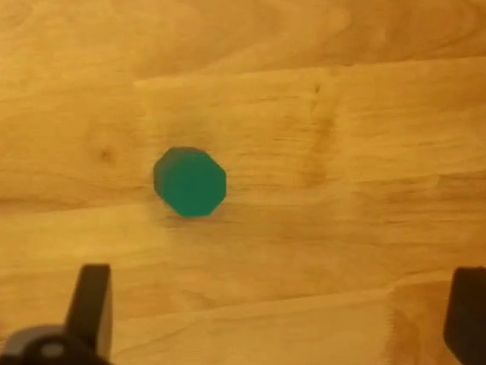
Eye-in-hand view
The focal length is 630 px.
The green block is roughly 0.04 meters across.
Seen from the camera, the green block lies at a depth of 0.36 meters.
